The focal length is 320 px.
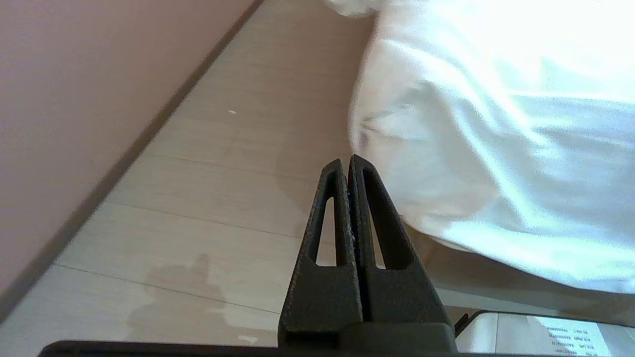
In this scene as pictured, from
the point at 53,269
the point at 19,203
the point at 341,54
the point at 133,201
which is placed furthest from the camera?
the point at 341,54

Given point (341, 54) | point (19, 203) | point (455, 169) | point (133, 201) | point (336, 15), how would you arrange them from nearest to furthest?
point (455, 169), point (19, 203), point (133, 201), point (341, 54), point (336, 15)

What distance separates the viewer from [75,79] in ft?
2.511

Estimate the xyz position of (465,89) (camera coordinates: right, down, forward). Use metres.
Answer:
(0.167, -0.108, 0.368)

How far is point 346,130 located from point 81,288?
33.55 inches

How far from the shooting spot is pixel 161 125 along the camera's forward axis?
110.1 centimetres

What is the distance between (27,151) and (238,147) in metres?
0.516

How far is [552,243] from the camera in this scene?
0.475 metres

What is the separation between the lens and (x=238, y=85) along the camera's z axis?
4.150 ft

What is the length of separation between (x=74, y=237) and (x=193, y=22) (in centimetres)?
83.4

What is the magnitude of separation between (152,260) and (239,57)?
0.944m

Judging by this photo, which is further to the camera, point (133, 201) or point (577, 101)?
point (133, 201)

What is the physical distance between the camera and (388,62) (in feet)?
1.330

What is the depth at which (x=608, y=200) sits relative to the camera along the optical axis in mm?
412

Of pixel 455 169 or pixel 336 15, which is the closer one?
pixel 455 169

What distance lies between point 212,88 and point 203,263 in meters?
0.730

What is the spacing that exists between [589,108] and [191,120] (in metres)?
1.080

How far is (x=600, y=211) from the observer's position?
429 mm

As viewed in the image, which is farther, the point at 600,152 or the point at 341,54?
the point at 341,54

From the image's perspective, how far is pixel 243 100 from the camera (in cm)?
120.6

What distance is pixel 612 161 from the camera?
375 mm

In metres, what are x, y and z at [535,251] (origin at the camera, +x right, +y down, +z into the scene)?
(0.318, 0.099, 0.471)

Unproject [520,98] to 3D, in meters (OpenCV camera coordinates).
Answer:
(0.231, -0.097, 0.368)
